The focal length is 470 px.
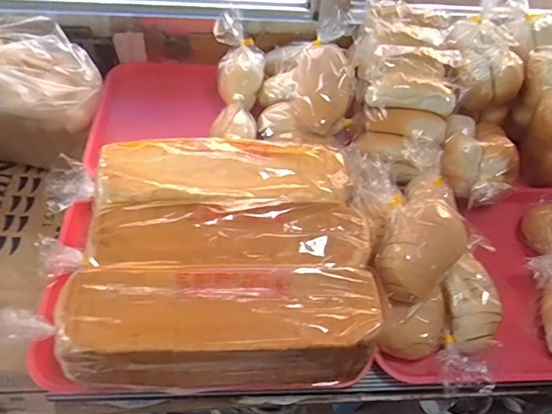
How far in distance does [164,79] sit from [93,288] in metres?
0.477

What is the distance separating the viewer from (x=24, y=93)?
685 millimetres

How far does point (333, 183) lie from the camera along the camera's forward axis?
60.8cm

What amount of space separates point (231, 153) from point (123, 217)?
0.160 metres

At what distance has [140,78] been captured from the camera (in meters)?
0.842

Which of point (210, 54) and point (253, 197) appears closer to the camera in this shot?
point (253, 197)

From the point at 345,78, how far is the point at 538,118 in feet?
0.957

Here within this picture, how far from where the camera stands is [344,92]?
2.330 ft

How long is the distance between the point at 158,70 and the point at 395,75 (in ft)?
1.392

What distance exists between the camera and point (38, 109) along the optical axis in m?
0.710

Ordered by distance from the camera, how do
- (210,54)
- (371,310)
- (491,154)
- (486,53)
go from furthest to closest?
1. (210,54)
2. (486,53)
3. (491,154)
4. (371,310)

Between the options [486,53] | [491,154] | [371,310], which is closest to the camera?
[371,310]

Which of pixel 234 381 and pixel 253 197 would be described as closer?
pixel 234 381

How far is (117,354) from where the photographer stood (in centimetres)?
45.7

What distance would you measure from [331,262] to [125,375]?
256 millimetres

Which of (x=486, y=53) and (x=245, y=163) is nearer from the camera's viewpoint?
(x=245, y=163)

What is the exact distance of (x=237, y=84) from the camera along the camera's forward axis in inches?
29.81

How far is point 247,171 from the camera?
2.004 ft

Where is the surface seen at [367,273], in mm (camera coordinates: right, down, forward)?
(105, 77, 534)

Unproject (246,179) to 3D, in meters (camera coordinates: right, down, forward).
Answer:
(-0.037, -0.035, 0.604)

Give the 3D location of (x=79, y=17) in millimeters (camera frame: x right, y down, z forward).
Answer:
(-335, -322, 806)

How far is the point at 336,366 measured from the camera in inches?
20.67

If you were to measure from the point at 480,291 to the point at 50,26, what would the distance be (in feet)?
2.494
